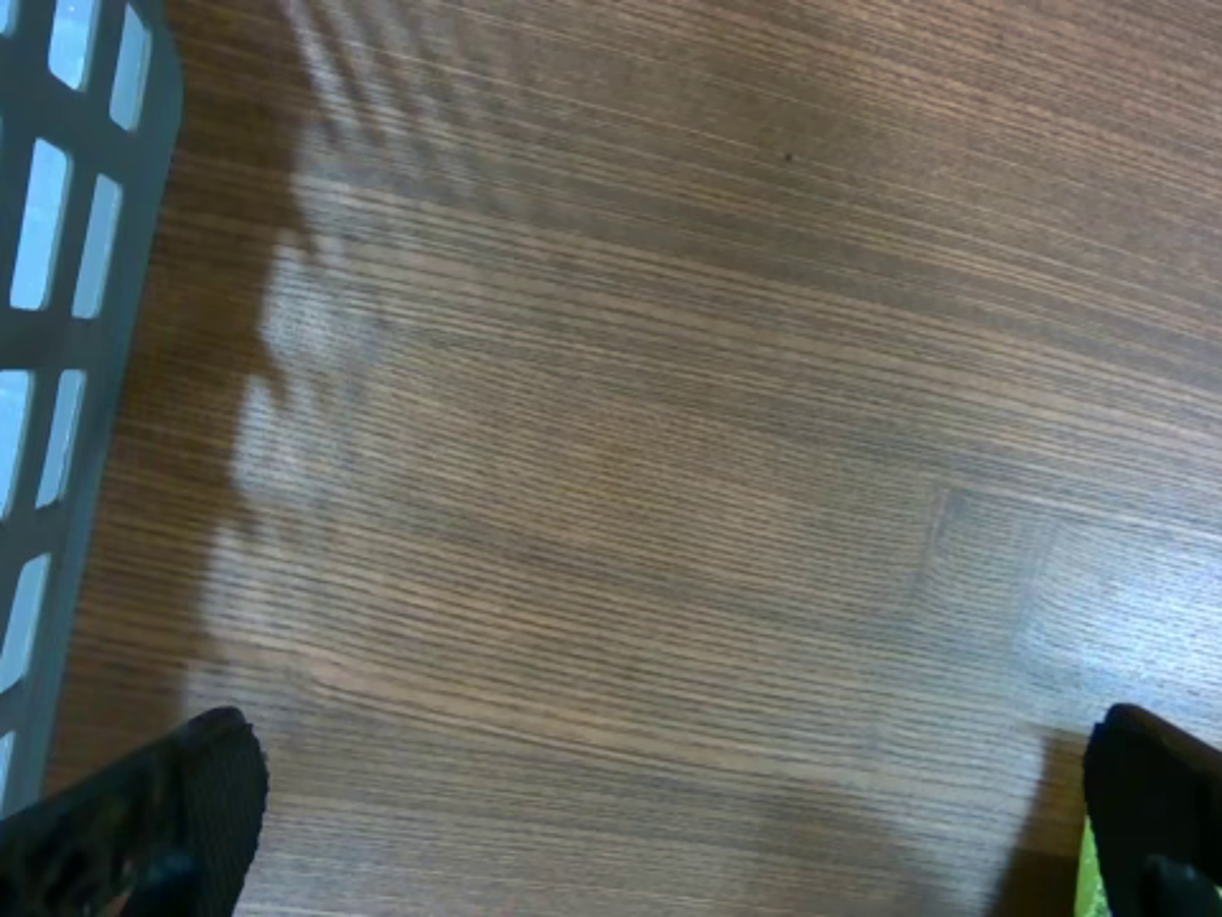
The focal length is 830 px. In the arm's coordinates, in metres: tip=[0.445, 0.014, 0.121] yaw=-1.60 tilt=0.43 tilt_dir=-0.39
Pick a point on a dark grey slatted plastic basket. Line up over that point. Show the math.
Dark grey slatted plastic basket: pixel (19, 87)
Where the gripper would land: (598, 557)
Offset right in the picture ≈ -0.098 m
Offset up in the picture ≈ 0.090 m
Picture right, in the arm's axes = (cos(yaw), sin(yaw)) = (cos(-1.60), sin(-1.60)) = (-0.029, -1.000)
Picture up, in the arm's axes = (-sin(yaw), cos(yaw)) = (1.000, -0.029)
Move = offset right * picture right + offset up * picture up = -0.098 * (-0.029, -1.000) + 0.090 * (1.000, -0.029) = (0.093, 0.095) m
New position = tip + move = (0.445, 0.014) + (0.093, 0.095) = (0.538, 0.109) m
Distance to move = sqrt(0.093^2 + 0.095^2) = 0.133 m
Already lined up (within 0.02 m)? 0.133 >= 0.02, so no
